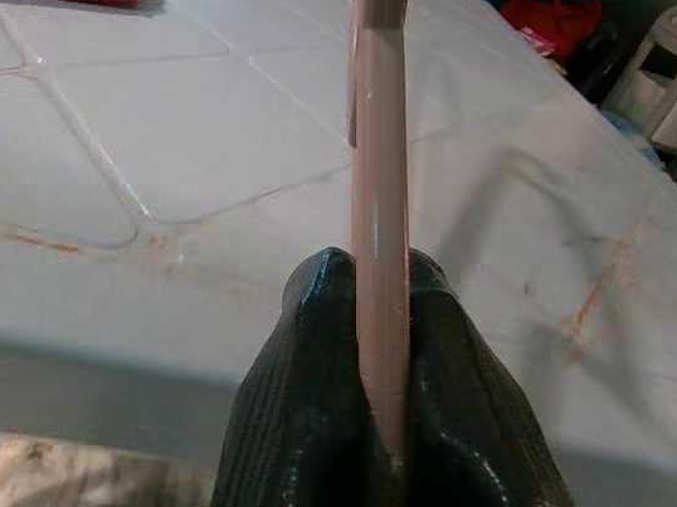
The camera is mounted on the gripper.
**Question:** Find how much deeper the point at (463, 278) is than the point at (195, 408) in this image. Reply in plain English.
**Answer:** 6.5 cm behind.

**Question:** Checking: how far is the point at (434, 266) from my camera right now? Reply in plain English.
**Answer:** Roughly 8.5 cm from the viewpoint.

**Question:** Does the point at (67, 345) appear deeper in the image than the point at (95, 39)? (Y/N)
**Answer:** N

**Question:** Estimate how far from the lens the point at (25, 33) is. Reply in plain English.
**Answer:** Its depth is about 21.2 cm.

